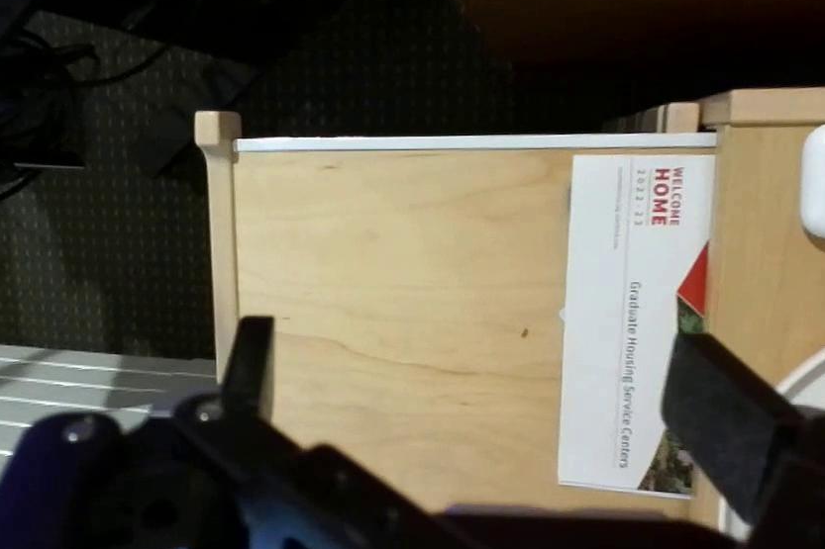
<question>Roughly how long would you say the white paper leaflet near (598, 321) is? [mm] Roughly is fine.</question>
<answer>About 218 millimetres</answer>
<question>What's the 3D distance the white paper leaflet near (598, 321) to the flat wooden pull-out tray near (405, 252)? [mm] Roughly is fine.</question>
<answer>About 133 millimetres</answer>
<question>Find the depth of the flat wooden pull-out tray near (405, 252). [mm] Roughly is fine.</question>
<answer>About 496 millimetres</answer>
